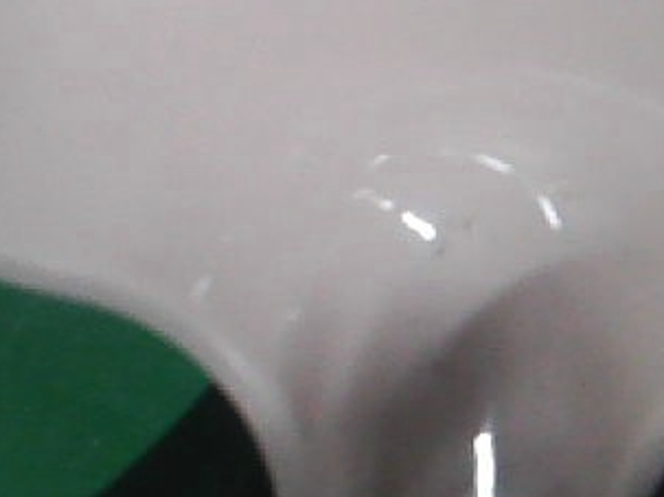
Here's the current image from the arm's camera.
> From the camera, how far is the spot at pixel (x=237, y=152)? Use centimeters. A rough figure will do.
12 cm
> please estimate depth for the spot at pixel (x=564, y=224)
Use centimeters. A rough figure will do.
11 cm
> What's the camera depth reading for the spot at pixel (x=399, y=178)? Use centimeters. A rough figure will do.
12 cm
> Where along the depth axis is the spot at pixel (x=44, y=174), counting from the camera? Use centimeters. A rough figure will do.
12 cm
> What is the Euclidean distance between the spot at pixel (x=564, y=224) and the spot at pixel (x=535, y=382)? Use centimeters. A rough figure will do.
2 cm
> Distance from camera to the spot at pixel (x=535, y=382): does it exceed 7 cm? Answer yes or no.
yes
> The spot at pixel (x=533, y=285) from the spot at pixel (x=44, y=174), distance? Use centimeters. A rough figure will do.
5 cm
